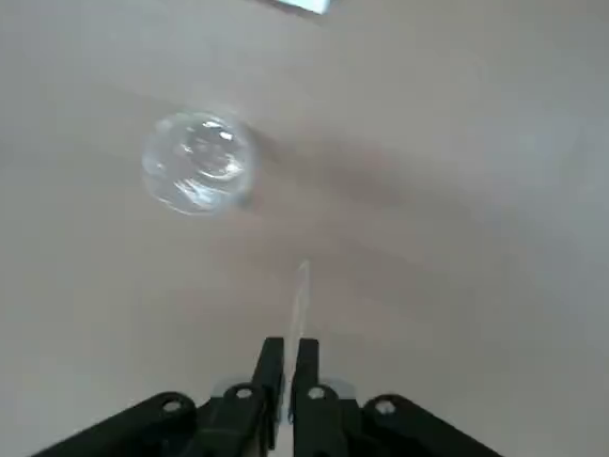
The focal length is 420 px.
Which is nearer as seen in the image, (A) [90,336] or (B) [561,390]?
(A) [90,336]

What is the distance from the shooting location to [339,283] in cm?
45.0

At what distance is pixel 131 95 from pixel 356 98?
0.21 meters

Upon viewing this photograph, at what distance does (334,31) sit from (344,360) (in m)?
0.35

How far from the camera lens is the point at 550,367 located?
0.50m

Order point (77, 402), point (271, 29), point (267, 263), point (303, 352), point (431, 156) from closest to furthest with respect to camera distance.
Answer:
point (303, 352) < point (271, 29) < point (431, 156) < point (267, 263) < point (77, 402)

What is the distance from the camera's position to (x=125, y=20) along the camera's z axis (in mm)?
365

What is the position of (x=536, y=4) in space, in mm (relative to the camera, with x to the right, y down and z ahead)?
(214, -206, 372)

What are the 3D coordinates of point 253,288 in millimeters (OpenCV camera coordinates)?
(-54, 65, 448)

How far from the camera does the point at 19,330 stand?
453mm

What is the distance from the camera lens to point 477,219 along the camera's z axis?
1.422 feet

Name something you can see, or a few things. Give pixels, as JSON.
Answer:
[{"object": "thin glass rod", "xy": [300, 289]}, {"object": "large beaker", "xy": [198, 162]}]

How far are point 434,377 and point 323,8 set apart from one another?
42.0cm

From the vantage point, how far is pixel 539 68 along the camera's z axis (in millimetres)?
389

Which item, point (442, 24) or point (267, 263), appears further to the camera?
point (267, 263)

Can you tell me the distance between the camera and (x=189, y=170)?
0.41 metres

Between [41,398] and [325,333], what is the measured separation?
0.34 metres

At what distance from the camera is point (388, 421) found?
97 mm
